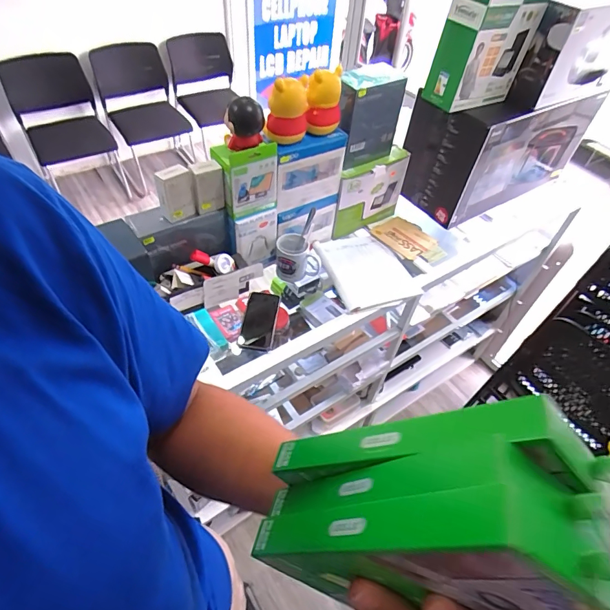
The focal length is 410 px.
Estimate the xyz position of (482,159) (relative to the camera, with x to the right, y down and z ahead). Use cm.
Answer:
(46.6, -38.1, 107.9)

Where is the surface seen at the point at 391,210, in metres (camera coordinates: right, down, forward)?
(0.258, -0.283, 1.226)

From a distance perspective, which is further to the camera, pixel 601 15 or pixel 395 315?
pixel 395 315

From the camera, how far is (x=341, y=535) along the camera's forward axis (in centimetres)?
19.6

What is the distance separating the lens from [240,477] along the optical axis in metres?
0.365

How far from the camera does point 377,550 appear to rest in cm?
17.7

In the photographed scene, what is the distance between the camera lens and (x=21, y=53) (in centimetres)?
206.6

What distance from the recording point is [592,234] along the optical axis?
5.112 ft

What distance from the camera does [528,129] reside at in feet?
3.629

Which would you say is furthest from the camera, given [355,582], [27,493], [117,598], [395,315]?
[395,315]

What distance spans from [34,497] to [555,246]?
1.871m

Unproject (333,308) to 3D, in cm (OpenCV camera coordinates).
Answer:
(8.9, 1.1, 127.2)

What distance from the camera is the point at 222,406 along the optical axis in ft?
1.283

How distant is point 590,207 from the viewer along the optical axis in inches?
59.15

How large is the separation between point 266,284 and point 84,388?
111.6cm

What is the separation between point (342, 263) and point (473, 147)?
1.458ft

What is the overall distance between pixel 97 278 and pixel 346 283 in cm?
85.8

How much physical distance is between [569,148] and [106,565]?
1652mm

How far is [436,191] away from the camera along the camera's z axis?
1.199m

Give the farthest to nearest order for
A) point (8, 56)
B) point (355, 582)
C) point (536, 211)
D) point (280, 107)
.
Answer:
point (8, 56) → point (536, 211) → point (280, 107) → point (355, 582)

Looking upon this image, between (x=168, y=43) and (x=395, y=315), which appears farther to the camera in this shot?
(x=168, y=43)

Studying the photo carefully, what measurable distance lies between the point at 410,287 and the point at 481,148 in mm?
389
